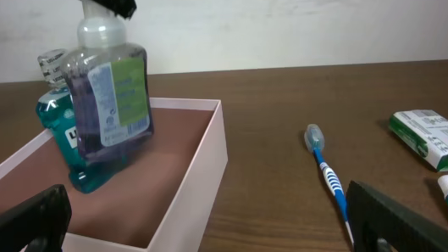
[request] Would the box at <437, 140> be in the half of this photo touching the neighbouring image if the neighbour went on the left?
[reply] No.
[request] If the left side of the image is trimmed away right up to the gripper, is the mouthwash bottle at <89, 175> removed?
[reply] Yes.
[request] Suppose two grippers wait at opposite side edges of the image. Which one, left or right, has the shorter reach to the box at <437, 140>?
[reply] Right.
